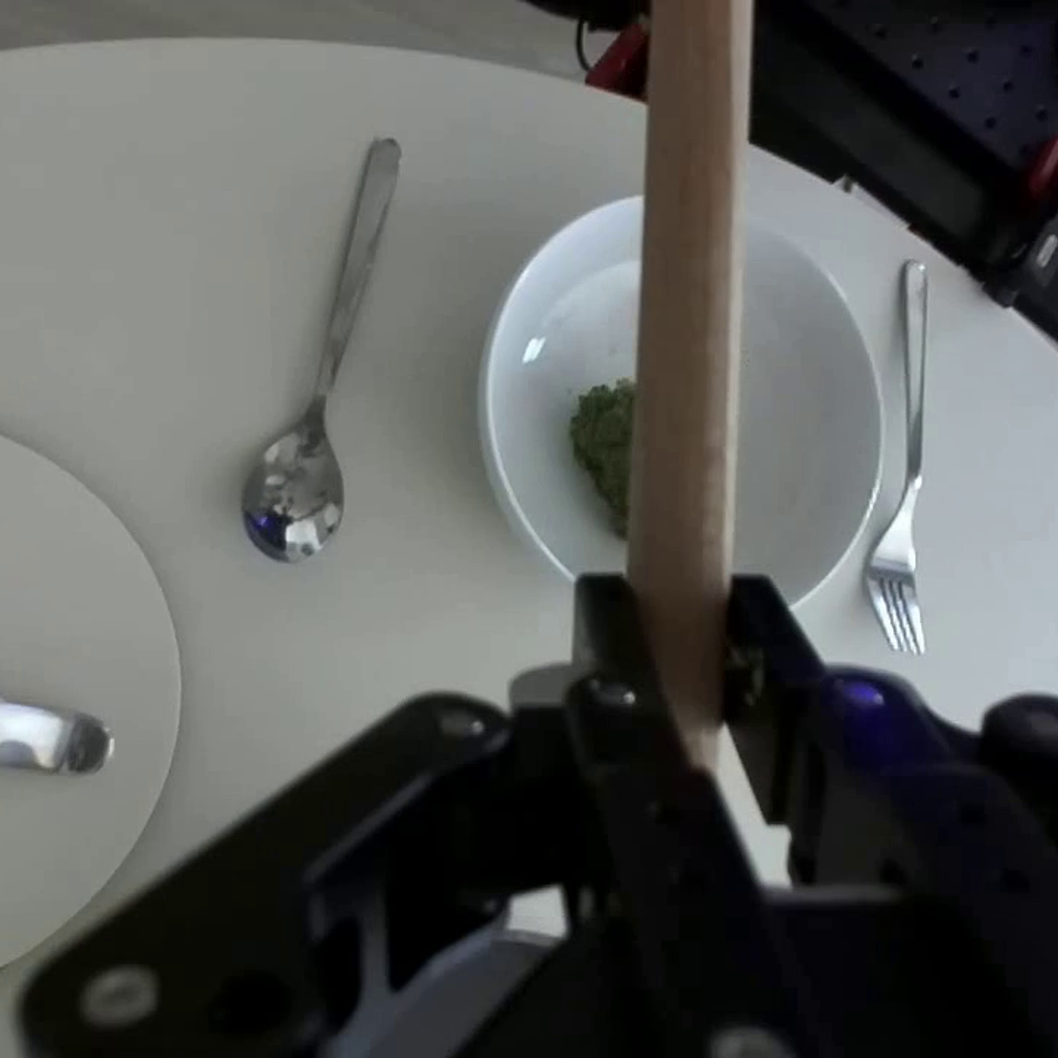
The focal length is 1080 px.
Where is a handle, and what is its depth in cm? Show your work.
Location: (685, 310)
Edge pixels: (638, 380), (736, 384)
Apparent size = √((736 − 638)² + (384 − 380)²) = 98 px
Physical size ≈ 1.4 cm
Depth = focal length × physical size ÷ apparent size = 1080 × 1.4 ÷ 98 = 15.4 cm
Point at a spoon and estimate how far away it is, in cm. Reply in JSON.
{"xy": [294, 487], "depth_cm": 41.8}
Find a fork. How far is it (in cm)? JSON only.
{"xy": [895, 556], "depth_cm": 51.6}
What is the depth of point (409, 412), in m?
0.45
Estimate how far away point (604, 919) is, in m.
0.09
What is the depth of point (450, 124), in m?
0.47
